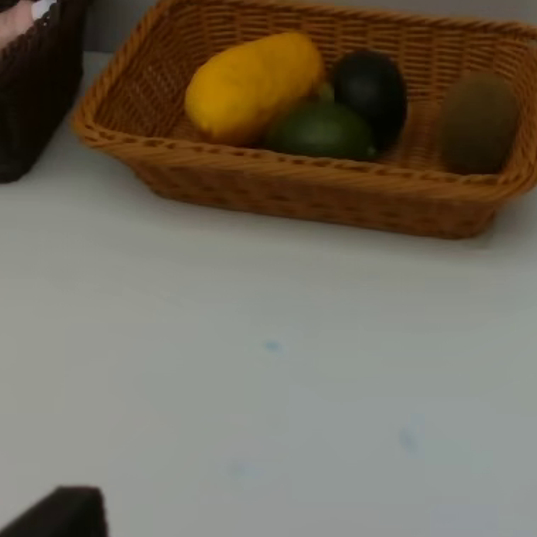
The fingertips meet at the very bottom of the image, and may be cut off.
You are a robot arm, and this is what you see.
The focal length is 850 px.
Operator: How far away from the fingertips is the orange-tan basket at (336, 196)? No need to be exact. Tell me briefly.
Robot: My estimate: 42 centimetres.
